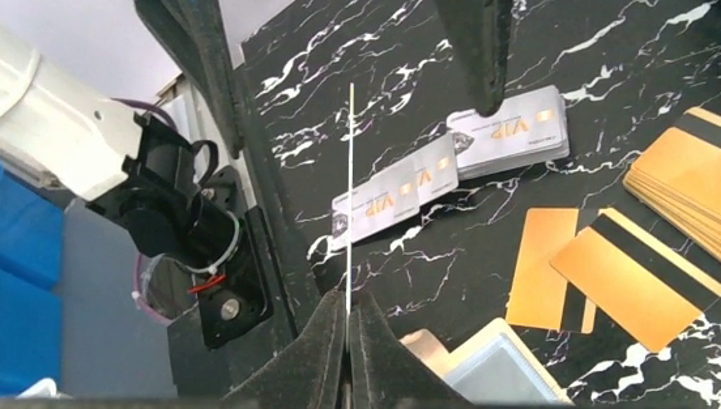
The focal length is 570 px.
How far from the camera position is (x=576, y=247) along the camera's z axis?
1.201 ft

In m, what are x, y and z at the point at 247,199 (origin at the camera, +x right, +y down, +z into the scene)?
(-0.112, -0.005, 0.564)

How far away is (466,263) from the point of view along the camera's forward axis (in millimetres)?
403

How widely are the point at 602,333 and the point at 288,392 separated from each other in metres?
0.299

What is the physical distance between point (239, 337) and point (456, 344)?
19.6cm

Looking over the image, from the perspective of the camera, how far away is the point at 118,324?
57.0cm

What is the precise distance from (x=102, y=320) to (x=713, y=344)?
546mm

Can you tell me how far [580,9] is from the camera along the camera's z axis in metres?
0.471

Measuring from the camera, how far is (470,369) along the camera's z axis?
0.351 m

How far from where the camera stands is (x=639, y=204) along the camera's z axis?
362 mm

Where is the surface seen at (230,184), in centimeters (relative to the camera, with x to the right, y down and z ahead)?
(-13.5, -2.0, 58.8)

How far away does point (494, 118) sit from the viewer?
0.435 meters

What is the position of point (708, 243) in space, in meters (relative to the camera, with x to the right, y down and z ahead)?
(0.198, 0.022, 0.321)

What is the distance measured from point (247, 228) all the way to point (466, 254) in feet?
0.733

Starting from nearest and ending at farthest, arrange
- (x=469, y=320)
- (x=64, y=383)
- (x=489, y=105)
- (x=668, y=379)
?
(x=489, y=105) < (x=668, y=379) < (x=469, y=320) < (x=64, y=383)

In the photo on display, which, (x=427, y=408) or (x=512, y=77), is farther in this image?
(x=512, y=77)

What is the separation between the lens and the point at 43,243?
0.676m

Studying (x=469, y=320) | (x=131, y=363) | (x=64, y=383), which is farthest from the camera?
(x=64, y=383)

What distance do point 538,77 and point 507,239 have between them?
0.474 ft

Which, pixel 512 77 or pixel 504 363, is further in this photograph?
pixel 512 77

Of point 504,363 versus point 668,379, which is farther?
point 504,363

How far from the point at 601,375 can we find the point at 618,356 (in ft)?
0.049

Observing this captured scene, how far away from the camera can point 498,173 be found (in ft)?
1.408
